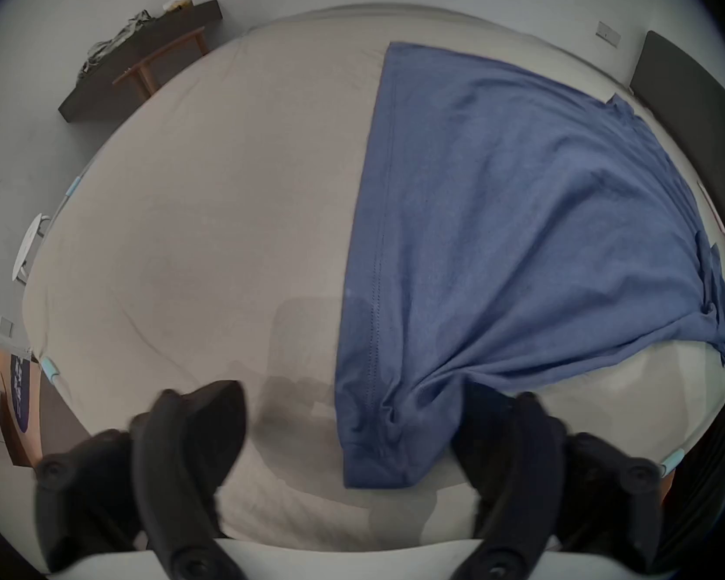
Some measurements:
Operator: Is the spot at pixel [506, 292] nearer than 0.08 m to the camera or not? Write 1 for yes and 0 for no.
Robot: 0
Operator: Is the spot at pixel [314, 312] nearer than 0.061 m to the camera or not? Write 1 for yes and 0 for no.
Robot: 0
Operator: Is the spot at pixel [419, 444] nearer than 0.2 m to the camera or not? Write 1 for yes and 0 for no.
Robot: 1
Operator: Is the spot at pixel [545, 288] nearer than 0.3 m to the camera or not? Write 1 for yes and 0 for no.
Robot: 1
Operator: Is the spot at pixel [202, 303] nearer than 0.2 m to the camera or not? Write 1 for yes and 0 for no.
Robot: 1
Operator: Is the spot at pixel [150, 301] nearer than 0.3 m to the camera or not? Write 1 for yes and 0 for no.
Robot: 1
